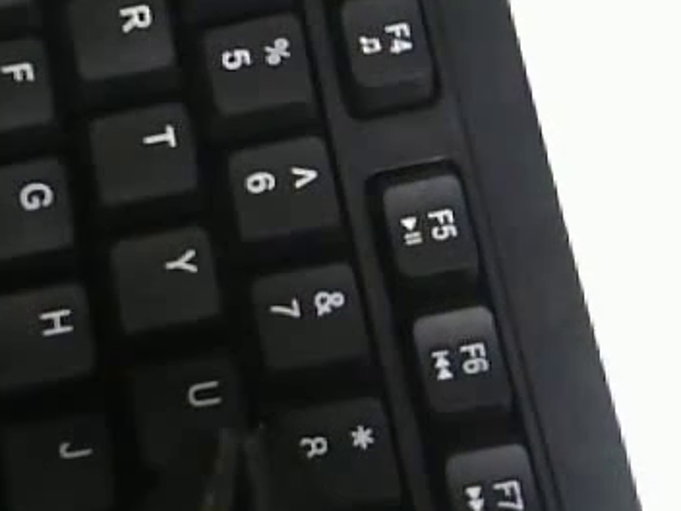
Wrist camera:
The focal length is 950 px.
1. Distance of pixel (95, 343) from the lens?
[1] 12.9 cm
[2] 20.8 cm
[1]
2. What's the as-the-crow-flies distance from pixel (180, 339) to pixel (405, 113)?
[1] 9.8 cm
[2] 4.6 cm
[2]
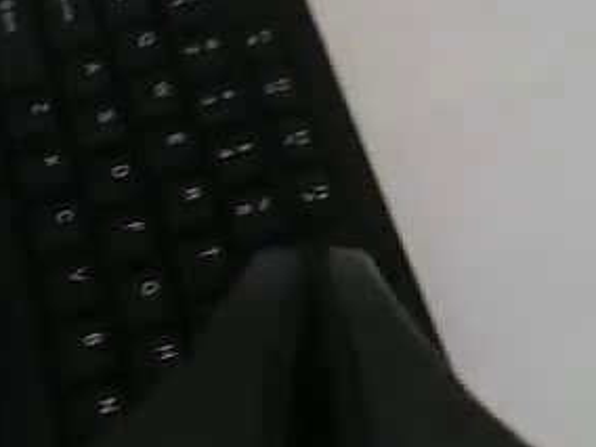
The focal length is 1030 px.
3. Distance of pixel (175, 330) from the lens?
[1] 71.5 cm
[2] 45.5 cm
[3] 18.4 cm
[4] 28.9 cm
[4]
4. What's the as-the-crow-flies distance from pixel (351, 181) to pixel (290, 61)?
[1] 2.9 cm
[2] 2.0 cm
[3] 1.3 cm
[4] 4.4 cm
[4]
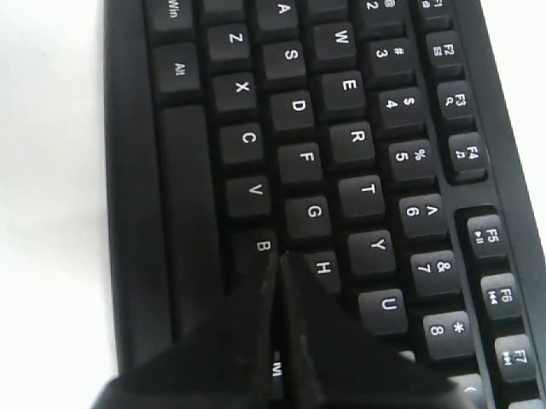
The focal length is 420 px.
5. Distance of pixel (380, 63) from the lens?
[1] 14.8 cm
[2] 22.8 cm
[1]
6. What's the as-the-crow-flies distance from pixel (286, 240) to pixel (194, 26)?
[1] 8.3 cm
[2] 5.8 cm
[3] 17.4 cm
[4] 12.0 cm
[1]
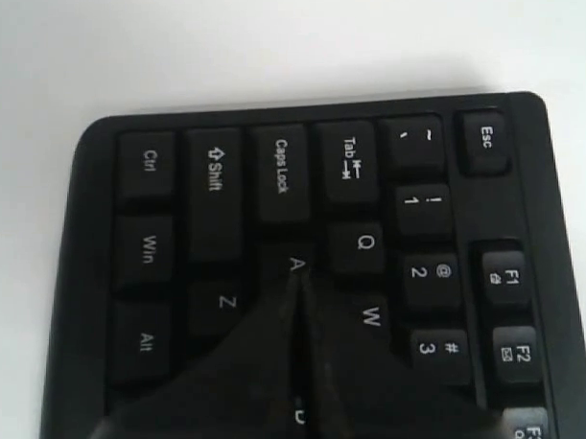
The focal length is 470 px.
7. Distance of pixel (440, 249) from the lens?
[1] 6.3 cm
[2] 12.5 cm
[2]
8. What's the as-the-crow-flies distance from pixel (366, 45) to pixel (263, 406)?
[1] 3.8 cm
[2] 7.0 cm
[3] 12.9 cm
[3]
